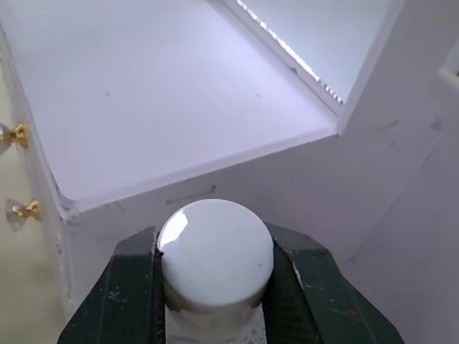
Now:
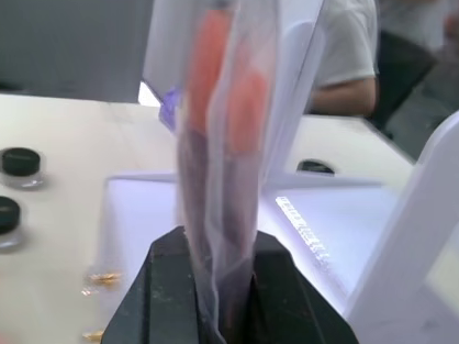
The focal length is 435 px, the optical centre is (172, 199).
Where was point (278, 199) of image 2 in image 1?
[227, 0]
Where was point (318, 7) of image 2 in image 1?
out of view
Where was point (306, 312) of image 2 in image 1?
on the gripper
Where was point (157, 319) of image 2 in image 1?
on the gripper
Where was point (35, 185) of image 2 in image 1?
out of view
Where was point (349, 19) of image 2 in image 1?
out of view
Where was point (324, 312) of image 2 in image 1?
on the gripper
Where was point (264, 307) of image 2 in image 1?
on the gripper
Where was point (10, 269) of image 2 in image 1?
out of view
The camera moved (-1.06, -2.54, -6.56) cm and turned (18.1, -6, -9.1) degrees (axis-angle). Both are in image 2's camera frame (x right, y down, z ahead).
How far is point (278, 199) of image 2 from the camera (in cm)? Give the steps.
Match in image 1: (227, 0)
Lens distortion: small
With the camera's turn undone = (227, 0) rotated by (-18.1, 6, 9.1) degrees = (286, 160)
Shift in y = 160 - 199 = -39 px
Pixels from centre = 160 - 199 = -39 px
Depth = (focal length * move down - pixels from centre * move ahead) / shift = (435 * (-2.54) - (-39) * (-6.56)) / (-39) = (-1104.9 - 255.84) / (-39) = -1360.74 / (-39) = 34.9 cm
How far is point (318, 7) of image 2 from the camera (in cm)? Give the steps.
Match in image 1: out of view, so can't triangulate
Depth by eye ≈ 27.4 cm
